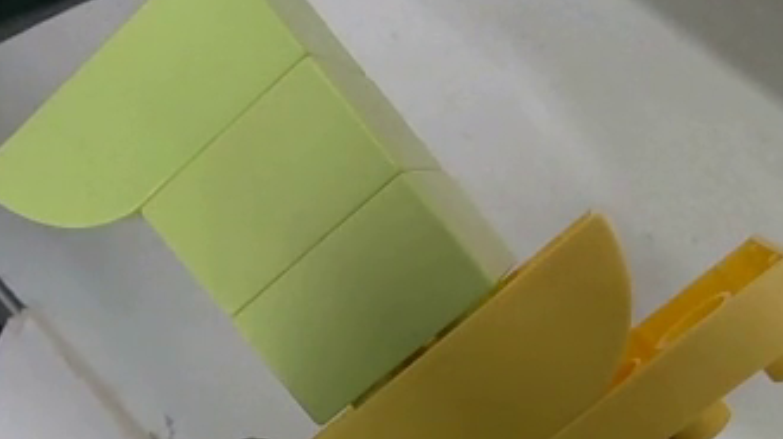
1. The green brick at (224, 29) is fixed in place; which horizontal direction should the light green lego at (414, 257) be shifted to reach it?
left
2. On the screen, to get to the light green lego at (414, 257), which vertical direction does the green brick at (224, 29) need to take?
down
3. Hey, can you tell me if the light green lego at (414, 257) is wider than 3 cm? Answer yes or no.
No.
